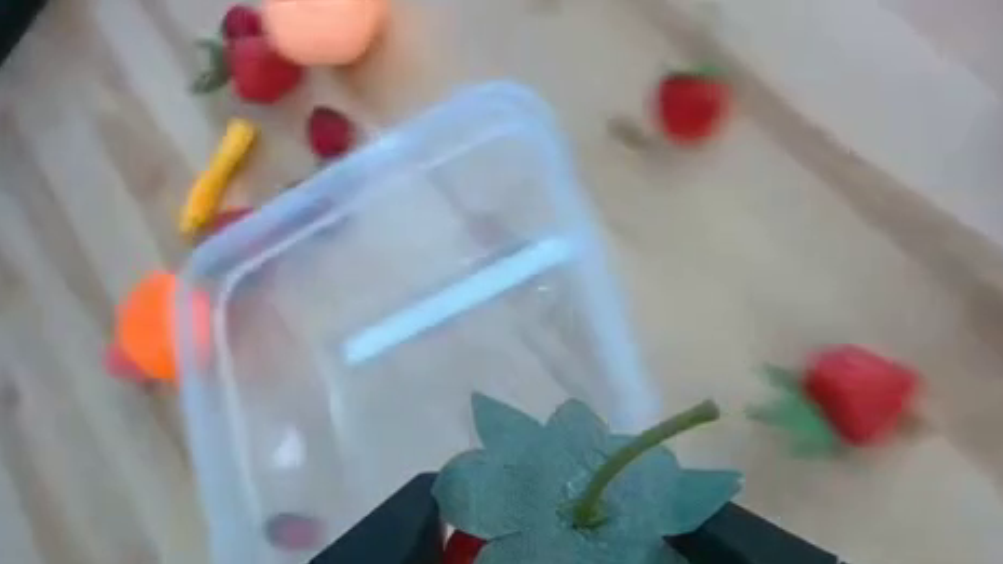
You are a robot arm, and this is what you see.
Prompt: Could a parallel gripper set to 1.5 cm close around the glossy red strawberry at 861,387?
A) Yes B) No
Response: B

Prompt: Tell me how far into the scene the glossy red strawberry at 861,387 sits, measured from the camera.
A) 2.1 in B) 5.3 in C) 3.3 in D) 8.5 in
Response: D

